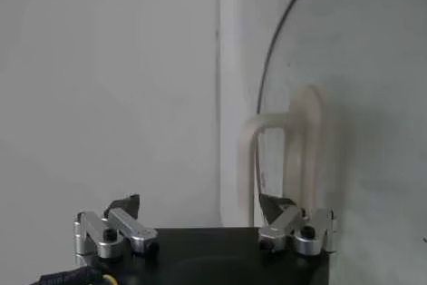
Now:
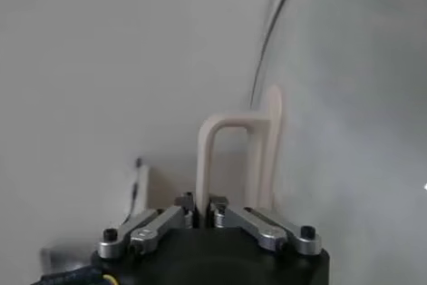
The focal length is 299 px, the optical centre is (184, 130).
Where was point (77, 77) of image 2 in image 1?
[33, 181]
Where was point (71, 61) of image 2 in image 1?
[25, 165]
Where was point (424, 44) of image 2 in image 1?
[329, 86]
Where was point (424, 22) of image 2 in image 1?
[323, 66]
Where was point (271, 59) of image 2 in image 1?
[225, 134]
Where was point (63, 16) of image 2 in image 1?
[15, 122]
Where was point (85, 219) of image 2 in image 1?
out of view
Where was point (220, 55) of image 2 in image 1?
[177, 139]
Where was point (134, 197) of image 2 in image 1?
out of view
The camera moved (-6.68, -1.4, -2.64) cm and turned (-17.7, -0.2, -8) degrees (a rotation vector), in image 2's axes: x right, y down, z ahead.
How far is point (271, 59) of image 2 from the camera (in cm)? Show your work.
Same point in image 1: (225, 134)
Lens distortion: small
Without the rotation = (225, 134) rotated by (17.7, 0.2, 8) degrees = (233, 45)
Parallax in x = 233 − 271 = -38 px
Pixels from centre = 233 − 184 = 49 px
Depth = (focal length × move right − pixels from centre × move ahead) ÷ parallax = (299 × (-6.68) − 49 × (-2.64)) ÷ (-38) = (-1997.32 − (-129.36)) ÷ (-38) = -1867.96 ÷ (-38) = 49.2 cm
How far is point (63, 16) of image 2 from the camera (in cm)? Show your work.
Same point in image 1: (15, 122)
Lens distortion: small
Without the rotation = (15, 122) rotated by (17.7, 0.2, 8) degrees = (14, 0)
Parallax in x = 14 − 63 = -49 px
Pixels from centre = 14 − 184 = -170 px
Depth = (focal length × move right − pixels from centre × move ahead) ÷ parallax = (299 × (-6.68) − (-170) × (-2.64)) ÷ (-49) = (-1997.32 − 448.8) ÷ (-49) = -2446.12 ÷ (-49) = 49.9 cm
